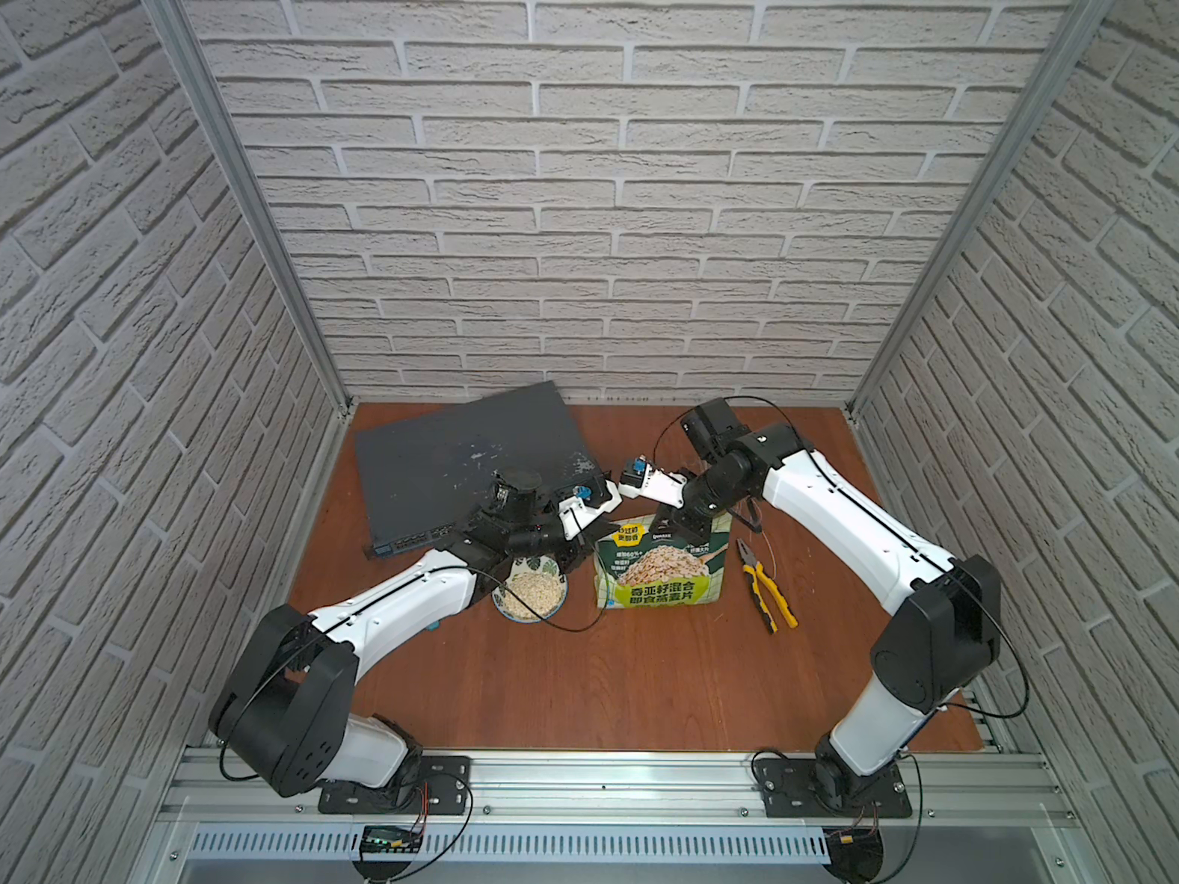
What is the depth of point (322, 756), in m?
0.449
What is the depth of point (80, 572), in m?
0.601
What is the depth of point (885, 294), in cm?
105.2
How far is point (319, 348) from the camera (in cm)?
112.4
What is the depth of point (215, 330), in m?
0.825
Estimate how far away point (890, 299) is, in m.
1.063
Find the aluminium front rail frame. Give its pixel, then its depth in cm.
(672, 794), 77.1 cm
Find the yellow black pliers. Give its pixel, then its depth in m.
(755, 572), 0.954 m
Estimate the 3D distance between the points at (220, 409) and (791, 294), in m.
1.029
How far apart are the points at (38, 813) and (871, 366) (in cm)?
147.0
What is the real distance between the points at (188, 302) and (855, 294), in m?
1.137
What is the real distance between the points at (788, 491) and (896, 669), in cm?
18.8
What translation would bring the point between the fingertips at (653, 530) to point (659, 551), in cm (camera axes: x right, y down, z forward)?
1.4, 3.5, 2.5
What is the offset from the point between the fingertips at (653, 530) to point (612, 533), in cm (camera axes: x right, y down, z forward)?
-6.3, 0.1, -1.6
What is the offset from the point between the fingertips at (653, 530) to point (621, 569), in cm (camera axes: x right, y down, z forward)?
-4.7, 6.2, 1.5
